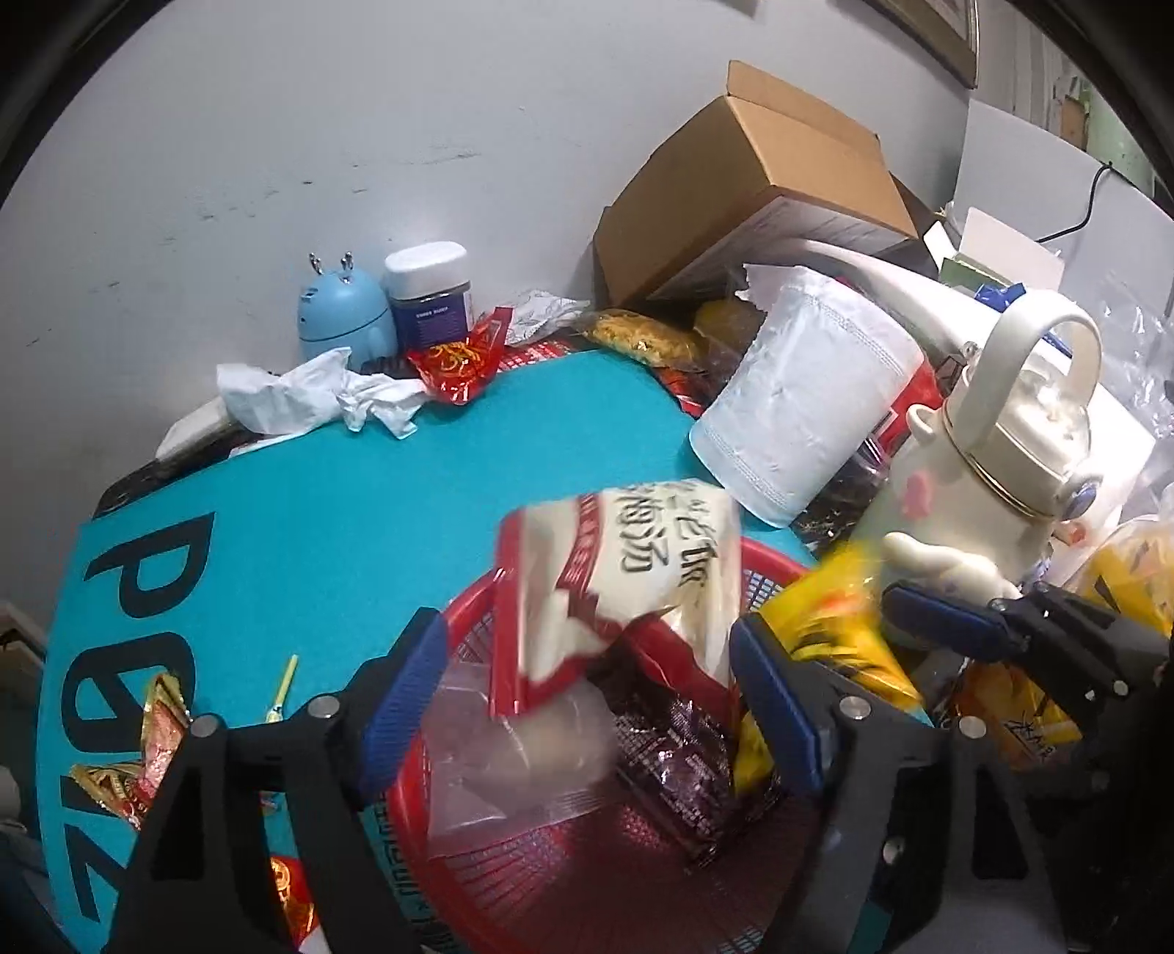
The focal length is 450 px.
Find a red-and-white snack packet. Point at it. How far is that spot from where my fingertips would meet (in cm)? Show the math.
Where the fingertips would meet: at (584, 614), depth: about 13.1 cm
Red-and-white snack packet: at (624, 580), depth: about 12.1 cm
Forward = object depth - fingertip depth = 12.1 - 13.1 = -1.0 cm
Right of the fingertips: about 1.1 cm
Down from the fingertips: about -1.2 cm
Distance = sqrt(forward^2 + right^2 + down^2) = sqrt((-1.0)^2 + 1.1^2 + (-1.2)^2) = 1.9 cm
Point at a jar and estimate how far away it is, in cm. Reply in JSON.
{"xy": [429, 293], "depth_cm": 32.4}
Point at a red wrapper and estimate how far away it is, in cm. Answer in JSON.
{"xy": [459, 359], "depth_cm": 31.8}
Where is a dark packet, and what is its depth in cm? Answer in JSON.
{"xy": [675, 756], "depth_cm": 14.7}
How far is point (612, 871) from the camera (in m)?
0.132
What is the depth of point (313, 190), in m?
0.260
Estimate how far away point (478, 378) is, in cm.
31.6
